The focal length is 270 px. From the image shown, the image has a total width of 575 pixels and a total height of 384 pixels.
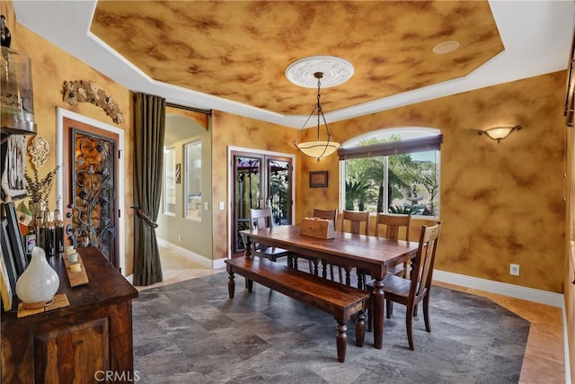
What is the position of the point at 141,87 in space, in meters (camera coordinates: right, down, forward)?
(-1.99, -1.42, 3.69)

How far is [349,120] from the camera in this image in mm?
5258

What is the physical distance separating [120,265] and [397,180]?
4.39 meters

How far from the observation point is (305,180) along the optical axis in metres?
6.12

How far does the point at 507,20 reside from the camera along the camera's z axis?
2.14 metres

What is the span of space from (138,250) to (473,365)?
13.2ft

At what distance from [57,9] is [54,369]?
2.46 meters

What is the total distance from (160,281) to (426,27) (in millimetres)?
4455

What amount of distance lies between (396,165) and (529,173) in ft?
5.64

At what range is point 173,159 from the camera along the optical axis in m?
6.47

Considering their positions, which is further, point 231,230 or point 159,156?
point 231,230

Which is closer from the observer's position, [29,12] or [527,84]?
[29,12]

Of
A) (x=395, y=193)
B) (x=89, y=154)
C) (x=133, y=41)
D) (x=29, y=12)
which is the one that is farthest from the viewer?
(x=395, y=193)

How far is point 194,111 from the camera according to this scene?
15.2ft

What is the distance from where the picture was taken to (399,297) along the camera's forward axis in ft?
7.66

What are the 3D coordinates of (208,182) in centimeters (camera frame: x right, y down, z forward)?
(-140, -18, 482)

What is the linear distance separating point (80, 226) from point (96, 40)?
198cm

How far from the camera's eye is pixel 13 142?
1677 millimetres

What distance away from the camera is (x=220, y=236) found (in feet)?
15.9

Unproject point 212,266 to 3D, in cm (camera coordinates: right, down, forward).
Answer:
(-131, 130, 471)

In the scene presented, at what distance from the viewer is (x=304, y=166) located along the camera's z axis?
243 inches

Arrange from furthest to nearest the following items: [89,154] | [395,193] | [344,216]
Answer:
[395,193], [344,216], [89,154]

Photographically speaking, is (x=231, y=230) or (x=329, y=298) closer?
(x=329, y=298)
